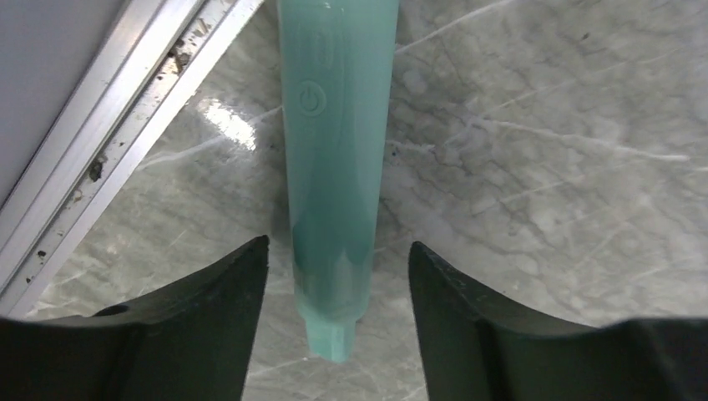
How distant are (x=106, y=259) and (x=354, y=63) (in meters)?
0.146

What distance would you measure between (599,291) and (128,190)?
227 mm

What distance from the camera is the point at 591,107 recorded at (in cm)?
13.7

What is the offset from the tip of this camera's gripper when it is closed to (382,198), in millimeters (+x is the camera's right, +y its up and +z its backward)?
(19, 19, -4)

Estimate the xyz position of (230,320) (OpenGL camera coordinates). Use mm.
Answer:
(-36, -35, -106)

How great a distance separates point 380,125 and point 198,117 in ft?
0.230

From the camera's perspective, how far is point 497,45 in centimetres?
12.6

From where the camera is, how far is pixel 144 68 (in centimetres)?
13.1

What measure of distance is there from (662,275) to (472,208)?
10.9 centimetres

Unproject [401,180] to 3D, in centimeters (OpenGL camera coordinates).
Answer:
(2.0, 0.9, -15.0)

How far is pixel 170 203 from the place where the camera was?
0.500 feet

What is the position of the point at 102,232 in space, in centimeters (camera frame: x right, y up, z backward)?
(-11.2, -1.3, -15.9)

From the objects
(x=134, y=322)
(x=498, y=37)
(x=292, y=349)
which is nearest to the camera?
(x=134, y=322)

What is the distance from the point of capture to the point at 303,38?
0.099 m

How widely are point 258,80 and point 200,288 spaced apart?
0.077m

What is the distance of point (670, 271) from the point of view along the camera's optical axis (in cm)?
17.6

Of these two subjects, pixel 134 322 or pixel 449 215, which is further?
pixel 449 215

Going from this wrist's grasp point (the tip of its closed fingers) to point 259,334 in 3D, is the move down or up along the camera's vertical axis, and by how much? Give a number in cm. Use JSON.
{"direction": "down", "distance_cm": 5.2}

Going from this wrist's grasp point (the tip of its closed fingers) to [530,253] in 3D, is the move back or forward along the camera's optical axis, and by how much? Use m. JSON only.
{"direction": "forward", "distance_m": 0.019}

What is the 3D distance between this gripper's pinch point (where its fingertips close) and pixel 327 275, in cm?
1.8

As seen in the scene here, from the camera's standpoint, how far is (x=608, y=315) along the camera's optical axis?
188 mm

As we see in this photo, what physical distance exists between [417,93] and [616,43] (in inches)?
2.83

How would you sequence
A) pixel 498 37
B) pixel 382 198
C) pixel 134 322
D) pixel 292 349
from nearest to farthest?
pixel 134 322 < pixel 498 37 < pixel 382 198 < pixel 292 349

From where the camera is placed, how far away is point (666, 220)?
16.1cm

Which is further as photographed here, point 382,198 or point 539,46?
point 382,198

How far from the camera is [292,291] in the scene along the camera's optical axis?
17.7cm

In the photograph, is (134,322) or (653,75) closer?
(134,322)
